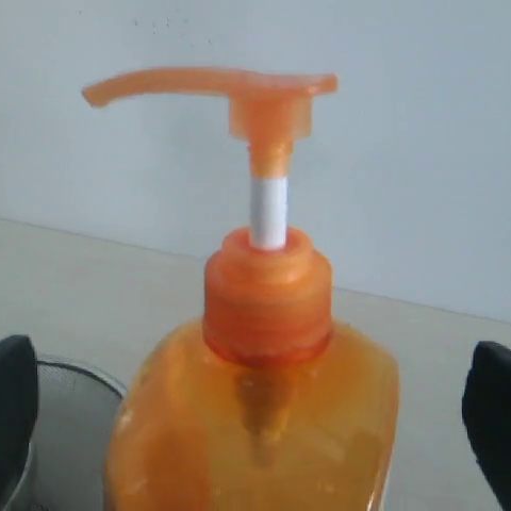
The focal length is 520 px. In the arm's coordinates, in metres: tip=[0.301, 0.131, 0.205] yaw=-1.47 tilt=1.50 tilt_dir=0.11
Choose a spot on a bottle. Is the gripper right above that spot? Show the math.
Bottle: pixel (268, 309)
Going straight down, the gripper lands at: (262, 461)
Error right in the picture ≈ 0.003 m
Error up in the picture ≈ 0.015 m
Picture right, in the arm's axes = (cos(yaw), sin(yaw)) = (cos(-1.47), sin(-1.47)) = (0.101, -0.995)
Picture up, in the arm's axes = (-sin(yaw), cos(yaw)) = (0.995, 0.101)
Move = error right × picture right + error up × picture up = 0.003 × (0.101, -0.995) + 0.015 × (0.995, 0.101) = (0.015, -0.001) m
Goal = tip + move = (0.301, 0.131) + (0.015, -0.001) = (0.316, 0.130) m
Distance to move = √(0.015² + (-0.001)²) = 0.015 m
Lined up (within 0.02 m)? 0.015 < 0.02, so yes
